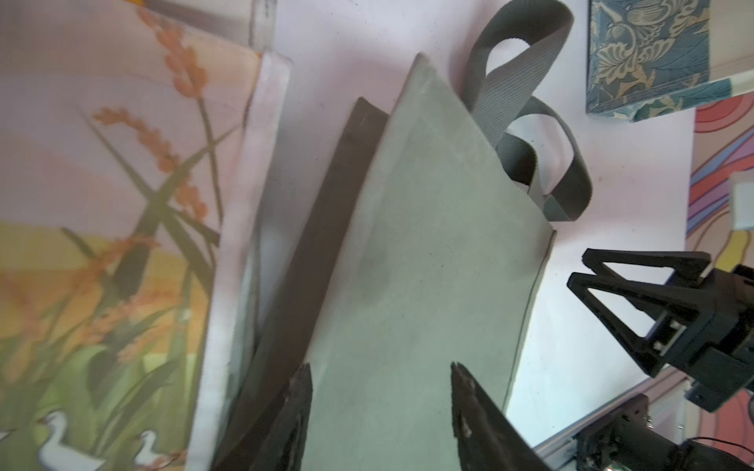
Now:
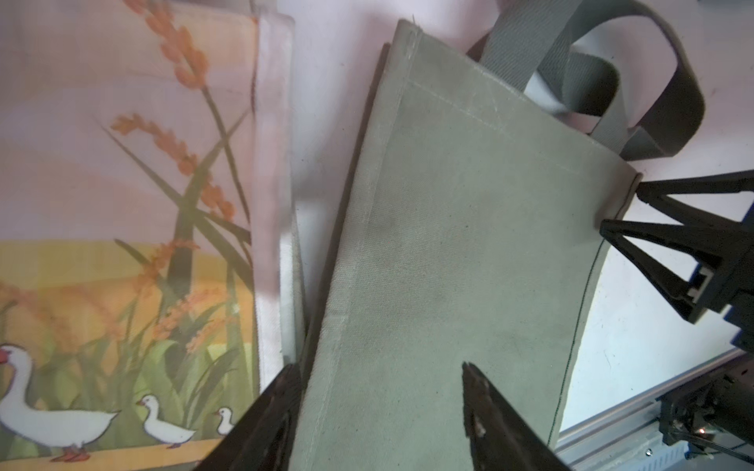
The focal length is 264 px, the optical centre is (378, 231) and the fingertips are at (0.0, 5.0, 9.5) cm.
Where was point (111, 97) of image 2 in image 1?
[101, 90]
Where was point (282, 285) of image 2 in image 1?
[241, 294]
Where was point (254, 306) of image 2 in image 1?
[208, 312]
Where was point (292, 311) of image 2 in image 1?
[243, 326]
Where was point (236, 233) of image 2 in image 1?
[204, 234]
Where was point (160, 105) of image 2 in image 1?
[151, 106]
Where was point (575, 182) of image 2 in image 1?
[518, 233]
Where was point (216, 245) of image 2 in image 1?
[180, 244]
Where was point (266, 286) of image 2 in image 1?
[226, 292]
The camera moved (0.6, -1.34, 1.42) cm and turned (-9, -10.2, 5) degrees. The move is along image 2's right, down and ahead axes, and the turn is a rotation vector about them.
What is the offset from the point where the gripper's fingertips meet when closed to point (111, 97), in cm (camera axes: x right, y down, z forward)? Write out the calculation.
Match in image 1: (101, 90)
Lens distortion: small
Without the rotation = (101, 90) rotated by (9, 10.2, -5) degrees = (156, 82)
Shift in x = 156 - 111 = 45 px
Pixels from centre = 156 - 378 = -222 px
Depth = (focal length * move right - pixels from centre * move ahead) / shift = (264 * 0.6 - (-222) * 1.42) / 45 = (158.4 - (-315.24)) / 45 = 473.64 / 45 = 10.5 cm
Right of the camera: about -10.7 cm
Down from the camera: about -5.0 cm
Offset = (right, down, depth) - fingertips = (-10.7, -5.0, 10.5) - (0.0, 5.0, 9.5) = (-10.7, -10.0, 1.0) cm
Between the fingers? no
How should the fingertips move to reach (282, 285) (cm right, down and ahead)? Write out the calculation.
Match in image 1: (241, 294)
Lens distortion: small
Without the rotation = (241, 294) rotated by (9, 10.2, -5) degrees = (302, 257)
Shift in y = 257 - 285 = -28 px
Pixels from centre = 257 - 231 = 26 px
Depth = (focal length * move down - pixels from centre * move ahead) / shift = (264 * (-1.34) - 26 * 1.42) / (-28) = (-353.76 - 36.92) / (-28) = -390.68 / (-28) = 14.0 cm
Right of the camera: about -5.1 cm
Down from the camera: about 2.7 cm
Offset = (right, down, depth) - fingertips = (-5.1, 2.7, 14.0) - (0.0, 5.0, 9.5) = (-5.1, -2.3, 4.5) cm
Between the fingers? no
